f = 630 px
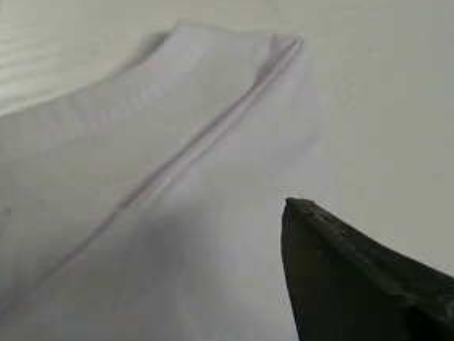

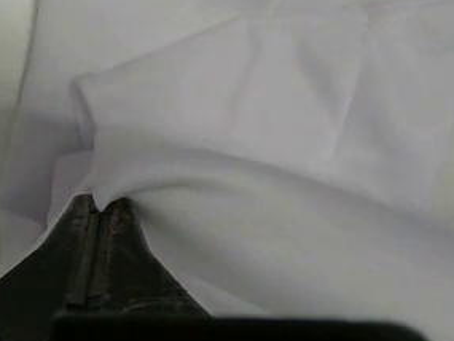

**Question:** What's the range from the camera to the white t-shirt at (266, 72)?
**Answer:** 30.9 cm

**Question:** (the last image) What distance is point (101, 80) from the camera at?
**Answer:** 28.0 cm

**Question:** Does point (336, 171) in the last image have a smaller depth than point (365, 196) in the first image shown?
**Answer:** no

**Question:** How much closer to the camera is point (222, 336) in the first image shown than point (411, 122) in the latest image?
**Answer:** 12.9 cm

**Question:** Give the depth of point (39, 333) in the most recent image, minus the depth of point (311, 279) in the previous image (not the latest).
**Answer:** -5.9 cm

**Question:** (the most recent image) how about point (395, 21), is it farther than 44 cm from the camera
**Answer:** no

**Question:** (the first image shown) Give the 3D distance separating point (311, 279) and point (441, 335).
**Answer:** 5.2 cm

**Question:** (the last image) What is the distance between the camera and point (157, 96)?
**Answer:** 29.1 cm

